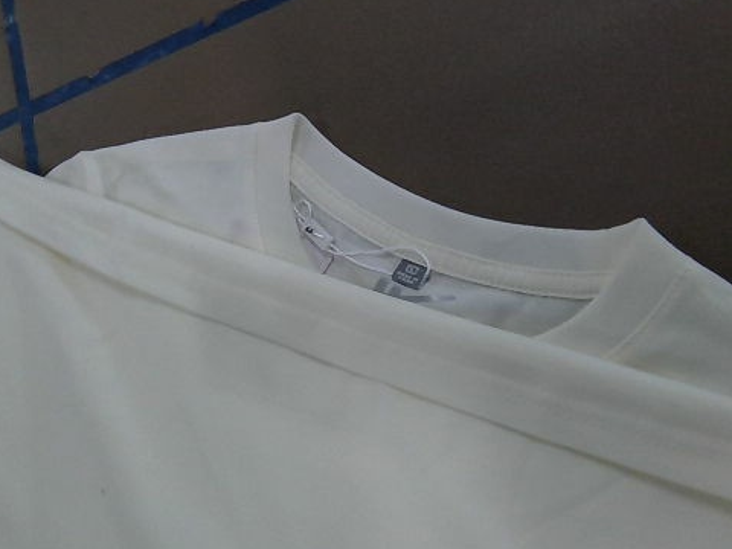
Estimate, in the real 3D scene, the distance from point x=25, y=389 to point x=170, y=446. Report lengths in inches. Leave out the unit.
3.8

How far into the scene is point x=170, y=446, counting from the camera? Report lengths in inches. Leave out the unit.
13.7

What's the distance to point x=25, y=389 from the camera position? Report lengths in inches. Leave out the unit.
15.0

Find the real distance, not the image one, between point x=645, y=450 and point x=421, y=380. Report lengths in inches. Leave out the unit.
3.6

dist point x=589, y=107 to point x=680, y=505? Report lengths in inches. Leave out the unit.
6.4

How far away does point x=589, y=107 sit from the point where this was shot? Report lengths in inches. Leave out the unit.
11.8

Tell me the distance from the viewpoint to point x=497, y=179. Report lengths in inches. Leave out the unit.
12.2

